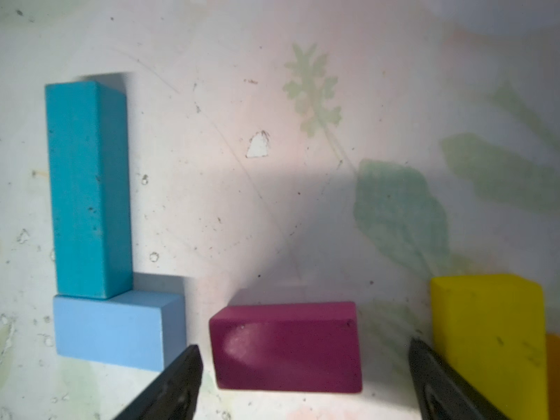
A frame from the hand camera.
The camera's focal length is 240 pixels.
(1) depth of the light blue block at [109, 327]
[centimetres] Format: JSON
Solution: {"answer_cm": 10.9}
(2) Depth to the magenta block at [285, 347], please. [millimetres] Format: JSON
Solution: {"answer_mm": 89}
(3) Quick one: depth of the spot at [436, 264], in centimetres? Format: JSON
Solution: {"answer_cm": 8.7}
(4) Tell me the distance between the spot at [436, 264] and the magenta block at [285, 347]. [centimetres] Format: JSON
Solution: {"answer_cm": 6.5}
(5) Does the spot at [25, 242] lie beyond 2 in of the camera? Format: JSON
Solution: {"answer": true}
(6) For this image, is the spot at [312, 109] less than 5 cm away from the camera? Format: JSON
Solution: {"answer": false}
